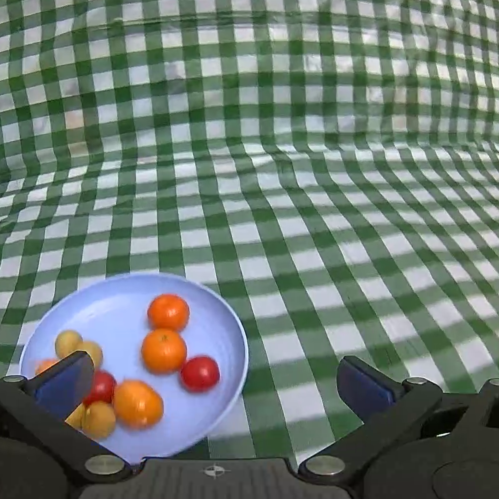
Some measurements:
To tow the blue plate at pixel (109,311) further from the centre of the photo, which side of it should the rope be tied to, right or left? Left.
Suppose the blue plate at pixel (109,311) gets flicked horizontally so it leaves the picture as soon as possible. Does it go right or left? Left.
